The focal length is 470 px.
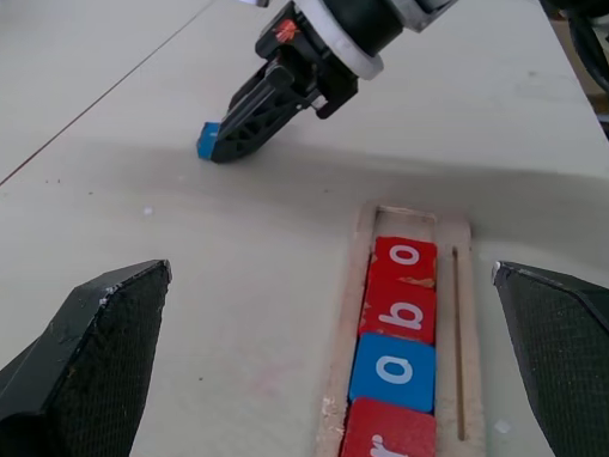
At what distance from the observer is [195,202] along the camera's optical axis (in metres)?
0.275

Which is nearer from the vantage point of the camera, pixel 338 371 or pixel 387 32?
pixel 338 371

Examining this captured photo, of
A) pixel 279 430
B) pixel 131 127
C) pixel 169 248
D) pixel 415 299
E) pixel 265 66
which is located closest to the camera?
pixel 279 430

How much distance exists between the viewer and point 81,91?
378 mm

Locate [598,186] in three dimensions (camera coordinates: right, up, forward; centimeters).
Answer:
(19.1, 2.7, 30.8)

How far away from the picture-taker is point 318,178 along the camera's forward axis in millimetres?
298

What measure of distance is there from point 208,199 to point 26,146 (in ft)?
0.470

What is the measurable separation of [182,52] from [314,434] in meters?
0.386

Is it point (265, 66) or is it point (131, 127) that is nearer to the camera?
point (265, 66)

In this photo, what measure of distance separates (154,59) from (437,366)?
0.375 m

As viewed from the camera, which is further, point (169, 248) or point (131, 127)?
point (131, 127)

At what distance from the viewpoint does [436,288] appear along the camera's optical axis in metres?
0.226

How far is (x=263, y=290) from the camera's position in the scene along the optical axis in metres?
0.227

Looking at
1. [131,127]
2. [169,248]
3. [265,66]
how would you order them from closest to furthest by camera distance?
[169,248] → [265,66] → [131,127]

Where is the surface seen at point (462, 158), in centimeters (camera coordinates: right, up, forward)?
(10.7, 4.7, 32.4)

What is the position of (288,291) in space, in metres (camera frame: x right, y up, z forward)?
(-0.008, -0.031, 0.228)

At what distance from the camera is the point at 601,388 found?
0.229 ft

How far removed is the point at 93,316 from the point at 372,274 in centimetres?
16.8

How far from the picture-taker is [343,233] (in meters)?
0.261

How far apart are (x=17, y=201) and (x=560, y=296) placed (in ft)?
0.938

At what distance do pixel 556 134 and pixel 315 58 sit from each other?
0.688 feet

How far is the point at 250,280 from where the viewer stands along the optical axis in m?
0.231

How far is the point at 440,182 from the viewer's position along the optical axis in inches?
11.90
